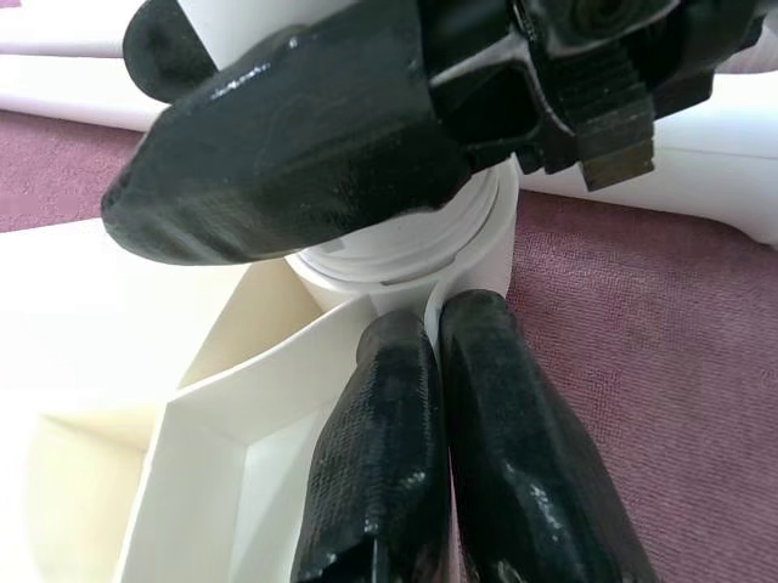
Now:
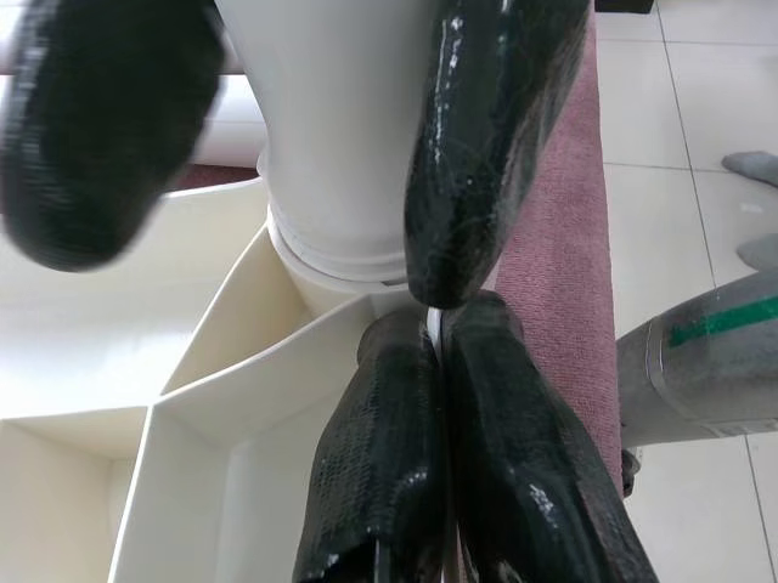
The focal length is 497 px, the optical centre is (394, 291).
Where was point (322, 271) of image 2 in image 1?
moved
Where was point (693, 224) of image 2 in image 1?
out of view
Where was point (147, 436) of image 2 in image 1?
moved
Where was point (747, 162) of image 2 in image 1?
out of view
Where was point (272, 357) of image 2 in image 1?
moved
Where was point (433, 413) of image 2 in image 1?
on the gripper
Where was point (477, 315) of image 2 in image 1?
on the gripper
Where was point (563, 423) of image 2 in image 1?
on the gripper
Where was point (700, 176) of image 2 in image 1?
out of view
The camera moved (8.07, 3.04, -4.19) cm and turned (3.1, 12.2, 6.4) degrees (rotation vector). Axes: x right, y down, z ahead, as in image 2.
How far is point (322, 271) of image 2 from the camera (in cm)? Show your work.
In image 1: it moved, so can't triangulate
Depth by eye ≈ 10.5 cm
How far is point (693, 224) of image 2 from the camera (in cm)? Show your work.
In image 1: out of view, so can't triangulate
Depth by eye ≈ 90.9 cm
